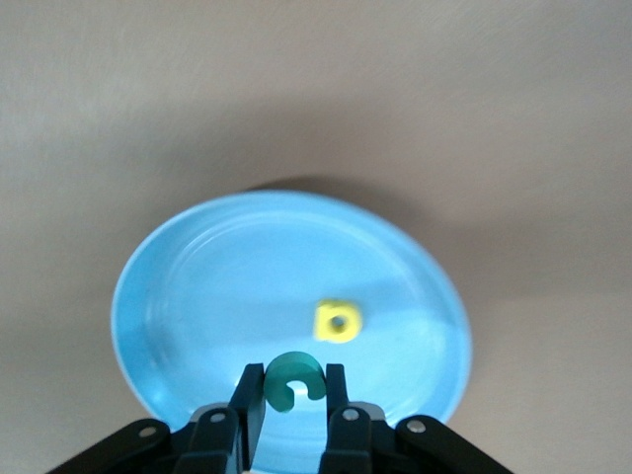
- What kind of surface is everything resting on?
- Everything rests on a plain, smooth greyish-beige surface.
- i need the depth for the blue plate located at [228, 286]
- ~21.8cm
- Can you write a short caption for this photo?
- A robot gripper holds a green curved piece over a blue plate with a yellow piece on it.
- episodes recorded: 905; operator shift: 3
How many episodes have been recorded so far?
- 905 episodes
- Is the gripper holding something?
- Yes, the gripper has a green curved piece between its fingers.
